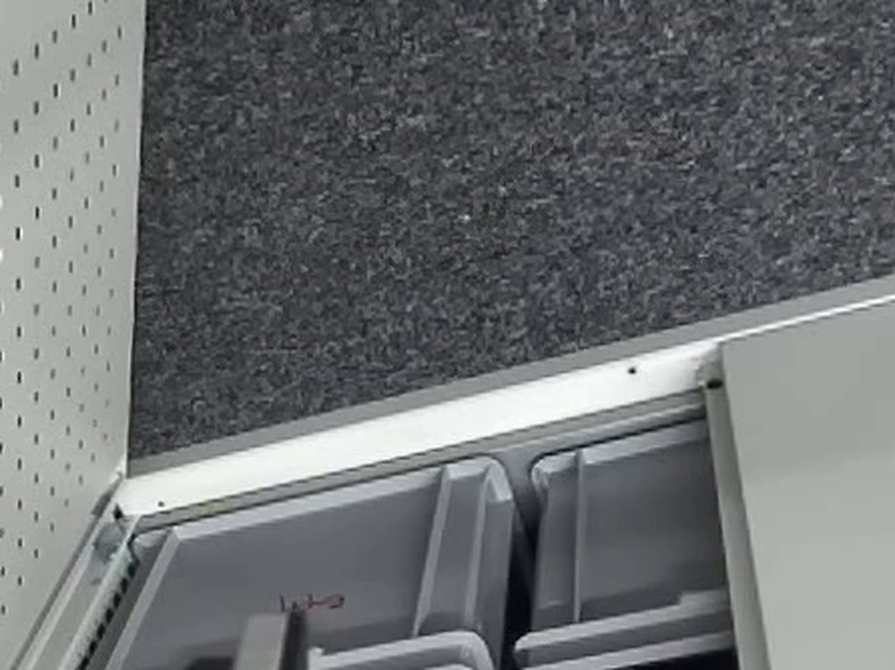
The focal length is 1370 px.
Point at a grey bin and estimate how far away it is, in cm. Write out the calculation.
Pixel: (386, 554)
Opposite edges: (133, 595), (514, 554)
Size in pixels = sqrt((514 - 133)^2 + (595 - 554)^2) = 383 px
Real size ≈ 36.9 cm
Depth = focal length * real size / size in pixels = 1370 * 36.9 / 383 = 132.0 cm
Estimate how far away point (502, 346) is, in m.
1.323
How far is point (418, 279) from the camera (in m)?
1.299
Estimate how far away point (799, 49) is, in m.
1.141
